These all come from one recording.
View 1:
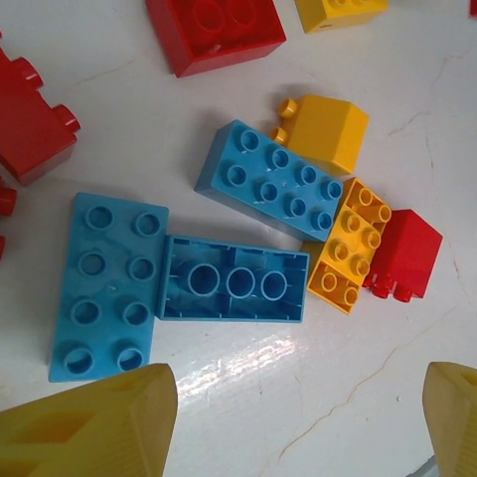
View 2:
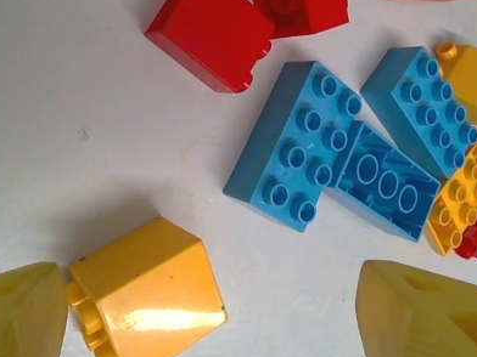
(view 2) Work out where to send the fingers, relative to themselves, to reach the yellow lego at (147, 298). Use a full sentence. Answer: To bring the fingertips to the yellow lego at (147, 298), the gripper must move 1.9 centimetres to the left, 4.3 centimetres down and 3.7 centimetres forward.
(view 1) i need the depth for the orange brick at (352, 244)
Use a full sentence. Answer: Seen from the camera, the orange brick at (352, 244) lies at a depth of 19.8 centimetres.
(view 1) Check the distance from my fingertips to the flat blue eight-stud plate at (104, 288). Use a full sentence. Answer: The gap between the jaw tips and the flat blue eight-stud plate at (104, 288) is about 8.0 centimetres.
